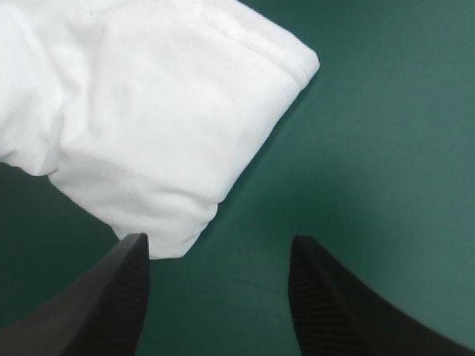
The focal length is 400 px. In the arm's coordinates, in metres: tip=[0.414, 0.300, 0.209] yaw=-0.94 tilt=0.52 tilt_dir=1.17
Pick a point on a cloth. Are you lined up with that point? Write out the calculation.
Cloth: at (139, 93)
Going straight down, the gripper lands at: (271, 228)
Gap right in the picture ≈ -0.069 m
Gap up in the picture ≈ 0.074 m
Picture right, in the arm's axes = (cos(yaw), sin(yaw)) = (cos(-0.94), sin(-0.94)) = (0.590, -0.808)
Picture up, in the arm's axes = (-sin(yaw), cos(yaw)) = (0.808, 0.590)
Move = gap right × picture right + gap up × picture up = -0.069 × (0.590, -0.808) + 0.074 × (0.808, 0.590) = (0.019, 0.099) m
New position = tip + move = (0.414, 0.300) + (0.019, 0.099) = (0.433, 0.399) m
Distance to move = √(0.019² + 0.099²) = 0.101 m
Lined up (within 0.02 m)? 0.101 ≥ 0.02, so no
